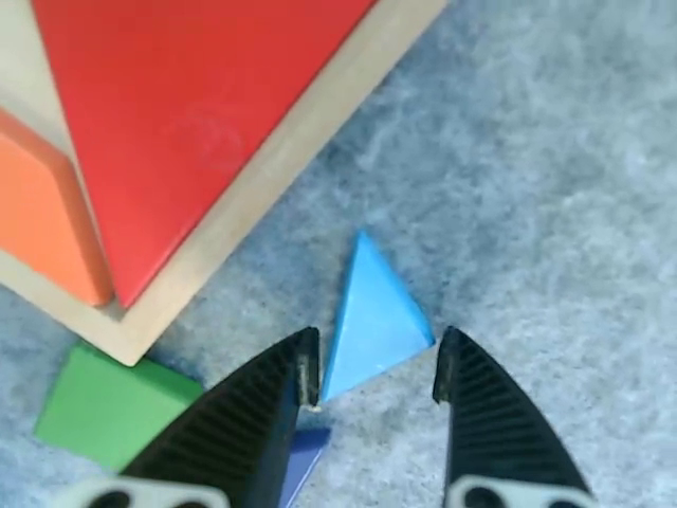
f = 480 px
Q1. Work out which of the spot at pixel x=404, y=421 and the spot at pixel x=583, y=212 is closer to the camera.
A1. spot at pixel x=583, y=212

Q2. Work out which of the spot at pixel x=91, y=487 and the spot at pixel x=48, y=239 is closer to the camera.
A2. spot at pixel x=91, y=487

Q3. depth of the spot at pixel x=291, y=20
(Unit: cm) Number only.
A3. 9

